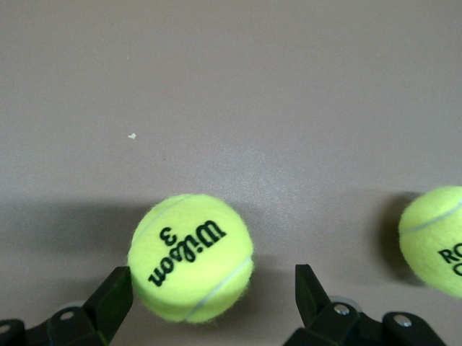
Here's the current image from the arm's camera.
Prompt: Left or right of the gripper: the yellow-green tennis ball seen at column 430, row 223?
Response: The yellow-green tennis ball seen at column 430, row 223 lies to the gripper's right.

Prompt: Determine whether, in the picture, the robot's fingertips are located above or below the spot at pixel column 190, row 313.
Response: The robot's fingertips appear above the spot at pixel column 190, row 313 in the picture.

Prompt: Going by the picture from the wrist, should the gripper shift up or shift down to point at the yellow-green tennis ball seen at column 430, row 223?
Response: Per the wrist feed, pointing the jaws at the yellow-green tennis ball seen at column 430, row 223 needs a move up.

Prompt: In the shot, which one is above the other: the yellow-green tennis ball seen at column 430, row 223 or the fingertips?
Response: The yellow-green tennis ball seen at column 430, row 223 appears above the fingertips in the shot.

